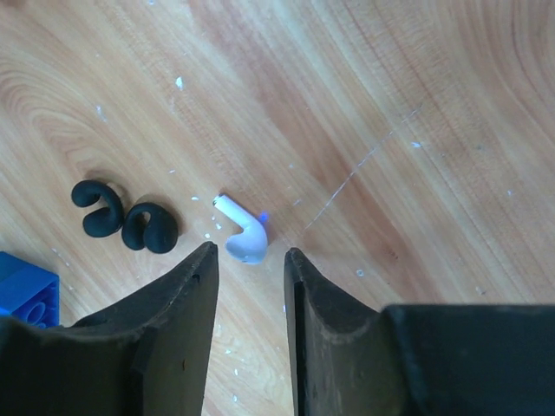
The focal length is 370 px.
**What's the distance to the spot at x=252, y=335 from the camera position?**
Around 7.2 inches.

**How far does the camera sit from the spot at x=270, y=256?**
Around 6.4 inches.

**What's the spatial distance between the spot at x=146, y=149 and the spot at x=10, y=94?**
Around 2.7 inches.

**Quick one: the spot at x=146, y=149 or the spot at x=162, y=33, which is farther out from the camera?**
The spot at x=146, y=149.

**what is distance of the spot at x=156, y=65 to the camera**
Around 5.5 inches.

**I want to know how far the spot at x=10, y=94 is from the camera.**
Around 6.3 inches.

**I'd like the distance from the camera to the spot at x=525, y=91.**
Around 4.5 inches.

